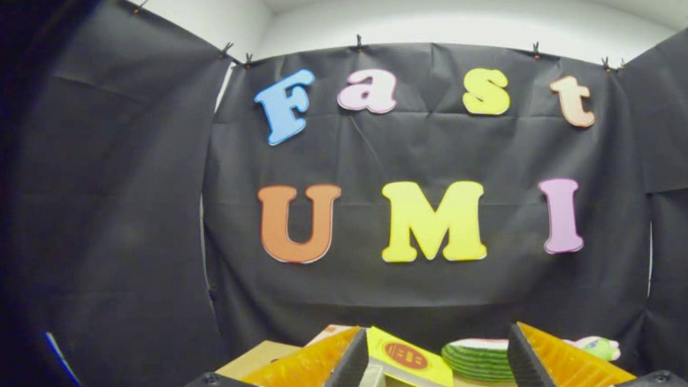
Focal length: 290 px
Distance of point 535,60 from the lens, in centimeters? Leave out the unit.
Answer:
92.3
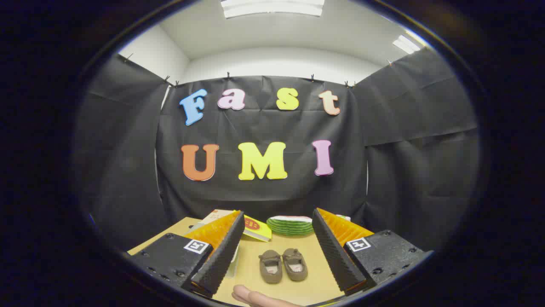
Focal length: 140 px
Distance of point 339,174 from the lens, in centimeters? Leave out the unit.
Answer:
96.7
